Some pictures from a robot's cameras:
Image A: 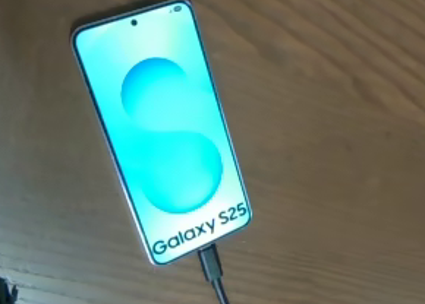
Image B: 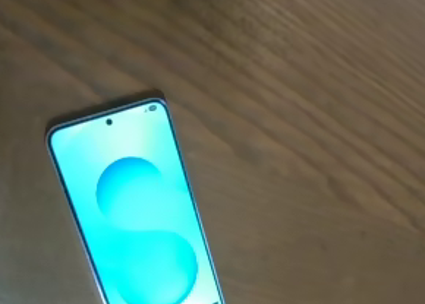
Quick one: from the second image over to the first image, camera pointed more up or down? Down.
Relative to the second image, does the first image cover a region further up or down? Down.
